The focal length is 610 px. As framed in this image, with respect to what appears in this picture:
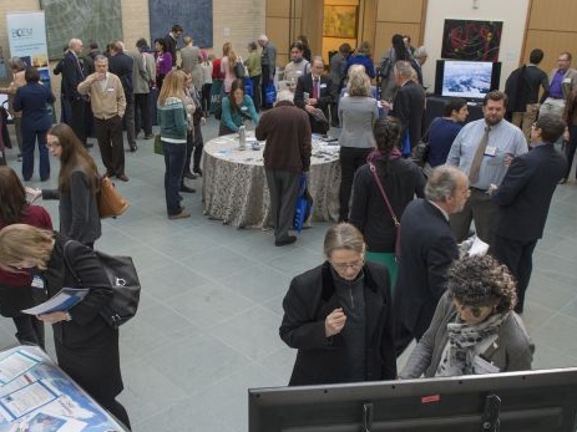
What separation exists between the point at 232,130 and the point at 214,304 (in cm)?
302

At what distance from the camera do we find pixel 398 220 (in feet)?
13.6

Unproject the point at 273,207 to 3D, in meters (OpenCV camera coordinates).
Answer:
(-0.15, -0.09, 6.15)

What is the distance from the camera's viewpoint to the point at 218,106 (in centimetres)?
928

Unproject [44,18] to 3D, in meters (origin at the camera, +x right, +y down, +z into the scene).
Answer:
(-4.36, -3.54, 10.75)

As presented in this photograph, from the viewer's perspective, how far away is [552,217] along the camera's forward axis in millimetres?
7068

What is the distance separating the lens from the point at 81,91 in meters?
7.62

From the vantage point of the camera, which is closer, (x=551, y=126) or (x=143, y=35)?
(x=551, y=126)

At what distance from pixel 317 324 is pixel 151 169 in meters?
6.53

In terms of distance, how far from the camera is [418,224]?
3209 mm

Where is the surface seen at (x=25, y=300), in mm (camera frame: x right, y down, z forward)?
(-1575, 507, 3542)

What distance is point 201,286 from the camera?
5.21m

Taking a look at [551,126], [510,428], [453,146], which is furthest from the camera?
[453,146]

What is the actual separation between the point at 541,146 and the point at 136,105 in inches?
294

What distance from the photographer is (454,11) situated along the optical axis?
11.3 metres

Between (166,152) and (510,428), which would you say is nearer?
(510,428)

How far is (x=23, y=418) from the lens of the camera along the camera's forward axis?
2413 mm

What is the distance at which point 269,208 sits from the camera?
6.41m

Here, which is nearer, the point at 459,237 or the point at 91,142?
the point at 459,237

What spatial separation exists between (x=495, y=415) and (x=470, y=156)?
364cm

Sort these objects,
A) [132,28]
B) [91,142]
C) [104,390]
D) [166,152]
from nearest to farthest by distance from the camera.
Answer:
[104,390] → [166,152] → [91,142] → [132,28]

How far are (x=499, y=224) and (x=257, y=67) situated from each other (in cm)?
861

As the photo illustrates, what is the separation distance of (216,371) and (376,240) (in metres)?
1.38
